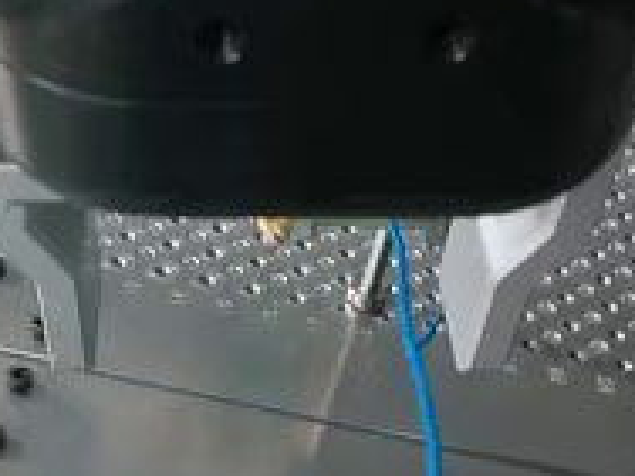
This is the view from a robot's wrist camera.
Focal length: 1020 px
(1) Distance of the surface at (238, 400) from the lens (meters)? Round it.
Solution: 0.38 meters.
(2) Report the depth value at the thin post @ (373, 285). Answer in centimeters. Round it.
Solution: 44 centimeters.
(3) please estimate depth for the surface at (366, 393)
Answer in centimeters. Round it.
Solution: 40 centimeters.
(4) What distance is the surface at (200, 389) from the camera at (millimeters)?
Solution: 385 millimeters.
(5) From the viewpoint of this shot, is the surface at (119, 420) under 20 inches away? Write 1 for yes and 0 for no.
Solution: 1
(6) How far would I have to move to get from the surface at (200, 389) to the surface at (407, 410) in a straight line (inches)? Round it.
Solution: 3 inches.
